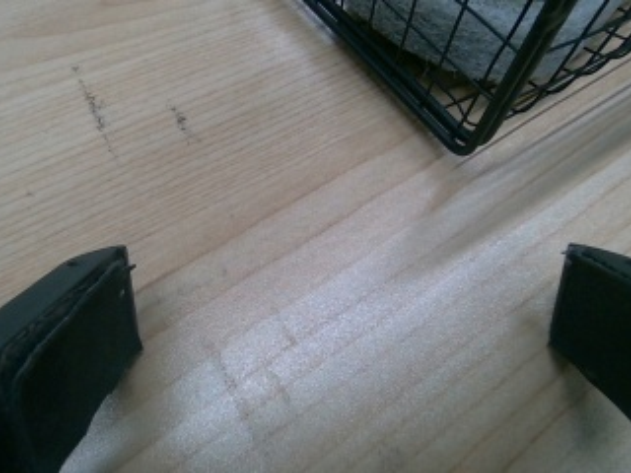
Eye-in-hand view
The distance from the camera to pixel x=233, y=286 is 10 cm.
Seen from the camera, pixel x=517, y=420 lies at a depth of 9 cm.
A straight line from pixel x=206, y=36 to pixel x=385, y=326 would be 11 cm long.
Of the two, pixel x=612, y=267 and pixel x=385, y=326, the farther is pixel x=385, y=326.
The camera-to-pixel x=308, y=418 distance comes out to 9 cm.
